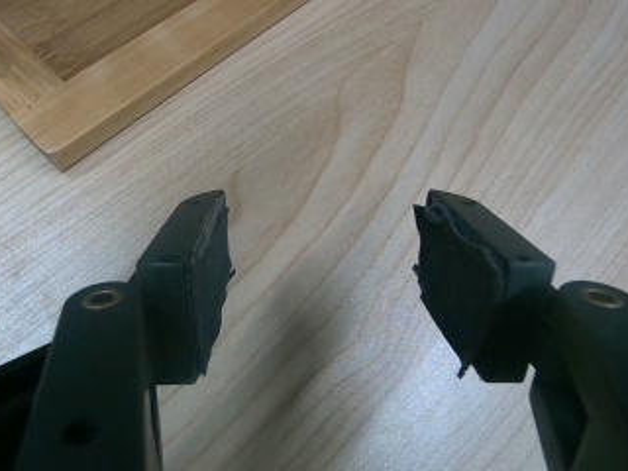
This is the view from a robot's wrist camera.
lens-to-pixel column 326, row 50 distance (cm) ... 17.1
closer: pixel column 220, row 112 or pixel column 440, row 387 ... pixel column 440, row 387
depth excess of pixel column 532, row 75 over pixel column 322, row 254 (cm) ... 4.3
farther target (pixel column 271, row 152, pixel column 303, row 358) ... pixel column 271, row 152
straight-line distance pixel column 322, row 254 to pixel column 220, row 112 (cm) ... 6.4
